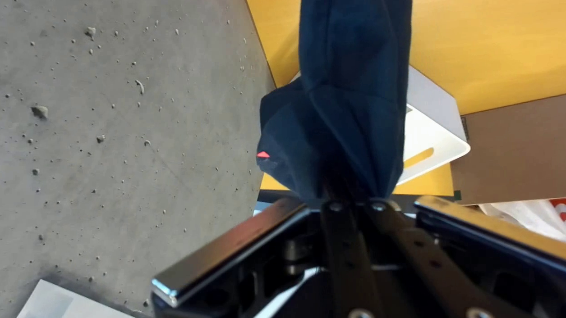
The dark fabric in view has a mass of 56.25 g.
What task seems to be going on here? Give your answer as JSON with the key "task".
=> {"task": "picking up or moving a piece of dark fabric with a gripper"}
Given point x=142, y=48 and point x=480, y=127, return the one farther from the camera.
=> point x=480, y=127
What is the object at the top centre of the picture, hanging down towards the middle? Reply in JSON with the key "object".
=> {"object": "dark navy cloth"}
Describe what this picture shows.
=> A gripper is at a piece of dark navy fabric, with a speckled grey surface on the left and yellow, white and brown items on the right.
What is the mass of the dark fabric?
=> 56.25 g
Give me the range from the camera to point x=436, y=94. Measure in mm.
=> 762 mm
